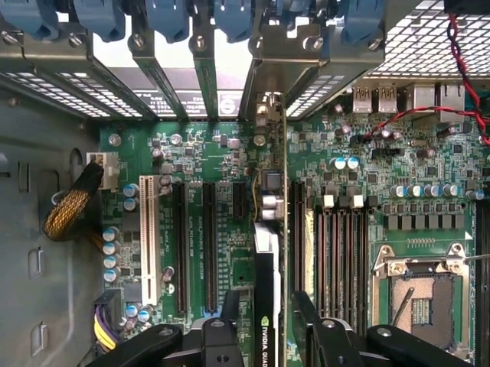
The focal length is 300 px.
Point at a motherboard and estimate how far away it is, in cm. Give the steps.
Location: (378, 212)
Endpoints: (103, 238), (480, 235)
Apparent size = sqrt((480 - 103)^2 + (238 - 235)^2) = 377 px
True size: about 27.6 cm
Distance from the camera = focal length * true size / apparent size = 300 * 27.6 / 377 = 22.0 cm
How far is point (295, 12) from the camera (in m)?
0.099
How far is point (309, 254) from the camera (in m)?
0.218
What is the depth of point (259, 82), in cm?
12.6
